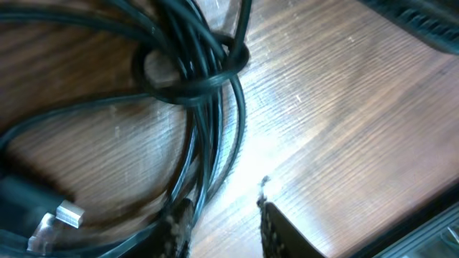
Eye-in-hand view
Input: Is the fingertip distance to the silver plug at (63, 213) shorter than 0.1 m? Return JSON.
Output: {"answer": true}
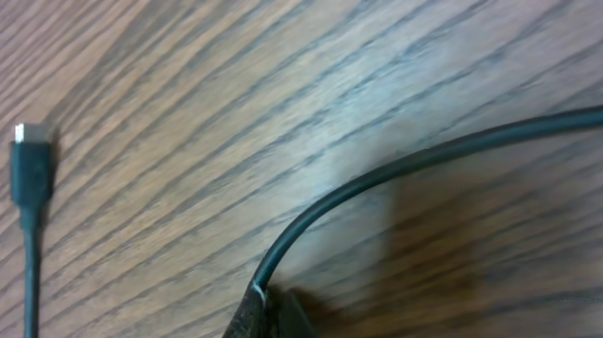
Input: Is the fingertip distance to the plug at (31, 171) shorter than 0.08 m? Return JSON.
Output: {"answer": false}
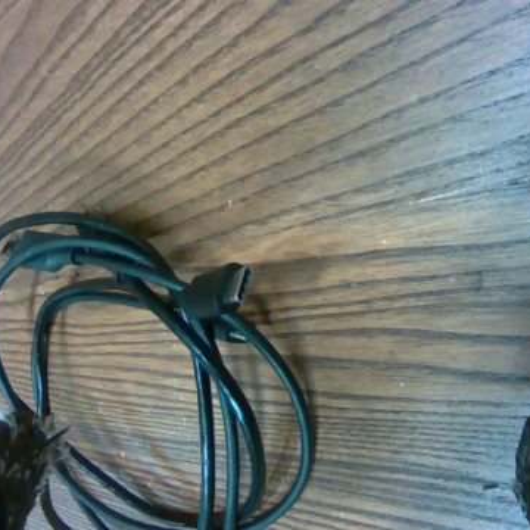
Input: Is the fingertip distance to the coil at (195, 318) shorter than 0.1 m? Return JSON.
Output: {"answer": true}
